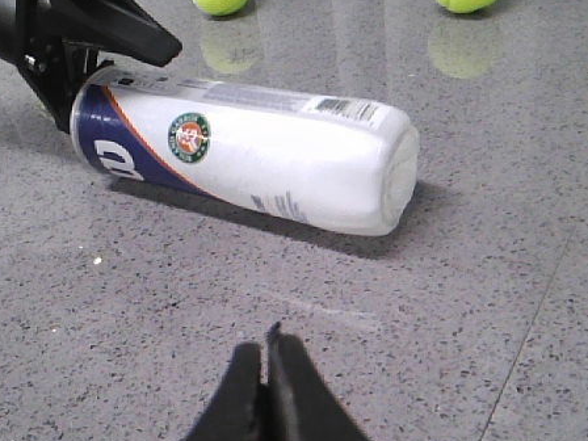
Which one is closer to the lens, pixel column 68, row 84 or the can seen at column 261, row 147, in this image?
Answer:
The nearer one is the can seen at column 261, row 147.
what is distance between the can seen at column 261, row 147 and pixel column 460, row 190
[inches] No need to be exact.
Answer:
Roughly 5in in a straight line.
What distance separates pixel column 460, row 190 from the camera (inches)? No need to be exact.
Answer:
Close to 15in.
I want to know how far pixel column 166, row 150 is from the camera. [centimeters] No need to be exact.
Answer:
I'd say 36cm.
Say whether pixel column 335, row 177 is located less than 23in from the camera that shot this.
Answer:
Yes.
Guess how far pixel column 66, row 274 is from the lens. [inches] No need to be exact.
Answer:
Roughly 14in from the viewpoint.
